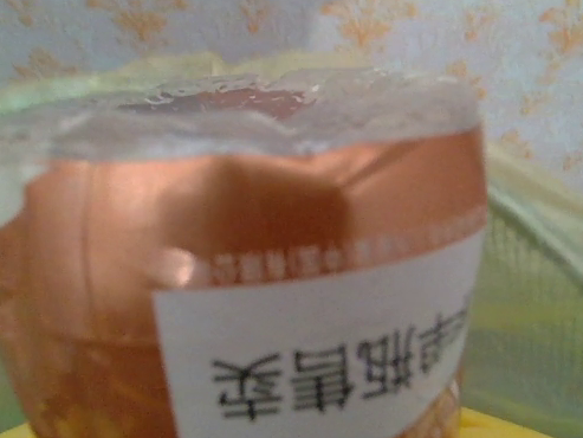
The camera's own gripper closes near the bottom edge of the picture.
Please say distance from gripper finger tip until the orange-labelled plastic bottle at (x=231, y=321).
56 mm
